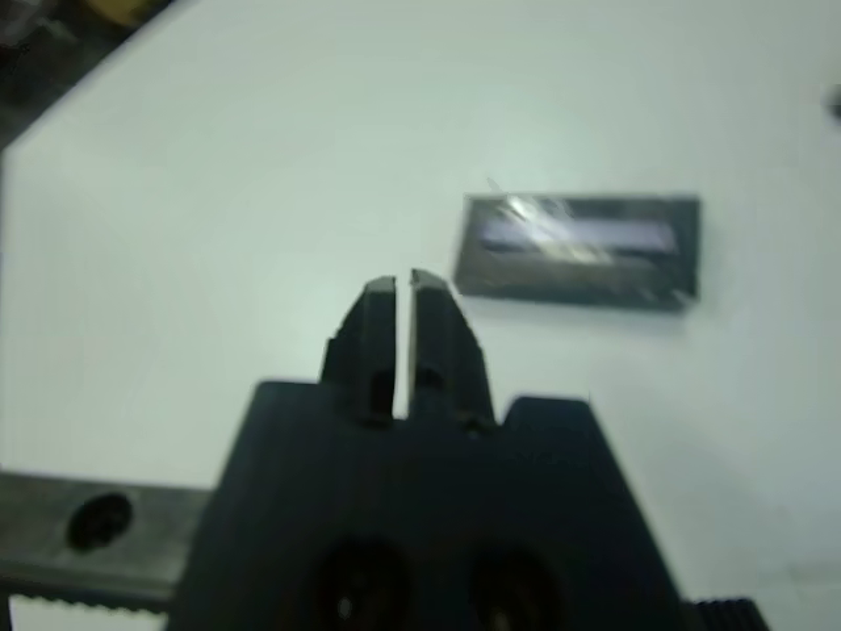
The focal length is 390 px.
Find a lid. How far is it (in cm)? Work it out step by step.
Position in the image: (578, 250)
Edges: (575, 304), (579, 196)
Size in pixels = sqrt((579 - 575)^2 + (304 - 196)^2) = 108 px
Actual size ≈ 5.5 cm
Depth = focal length * actual size / size in pixels = 390 * 5.5 / 108 = 19.9 cm
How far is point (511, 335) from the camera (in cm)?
21.6
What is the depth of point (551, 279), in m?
0.19
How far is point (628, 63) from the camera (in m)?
0.24
